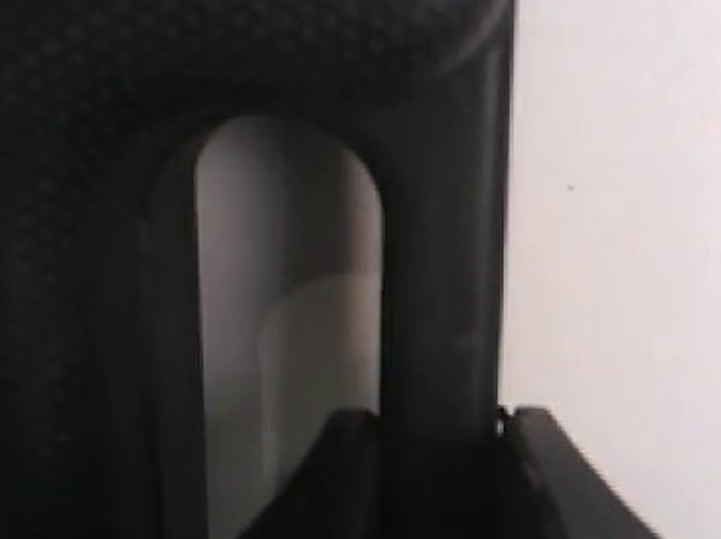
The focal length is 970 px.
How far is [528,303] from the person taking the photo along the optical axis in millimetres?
136

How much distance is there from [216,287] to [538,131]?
49mm

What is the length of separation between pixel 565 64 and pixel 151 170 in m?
0.058

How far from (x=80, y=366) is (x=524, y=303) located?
6.4cm

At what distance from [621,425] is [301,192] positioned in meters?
0.058

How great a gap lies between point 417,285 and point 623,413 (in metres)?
0.055

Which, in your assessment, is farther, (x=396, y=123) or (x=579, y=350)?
(x=579, y=350)

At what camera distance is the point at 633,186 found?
132mm

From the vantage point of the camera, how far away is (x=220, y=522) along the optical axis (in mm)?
146

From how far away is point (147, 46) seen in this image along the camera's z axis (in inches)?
3.41

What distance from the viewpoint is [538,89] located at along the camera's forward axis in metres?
0.128

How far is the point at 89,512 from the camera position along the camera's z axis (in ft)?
0.330

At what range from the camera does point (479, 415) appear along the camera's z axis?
105 mm

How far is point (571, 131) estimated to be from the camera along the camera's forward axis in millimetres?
130

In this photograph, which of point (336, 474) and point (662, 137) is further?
point (662, 137)

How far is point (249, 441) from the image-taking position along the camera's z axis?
5.61 inches

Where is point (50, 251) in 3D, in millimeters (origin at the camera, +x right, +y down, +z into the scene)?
(-29, -2, 93)

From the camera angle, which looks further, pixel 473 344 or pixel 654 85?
pixel 654 85

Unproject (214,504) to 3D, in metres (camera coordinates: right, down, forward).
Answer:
(-0.021, 0.034, 0.145)

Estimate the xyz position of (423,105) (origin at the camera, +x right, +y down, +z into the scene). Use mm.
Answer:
(6, -16, 95)
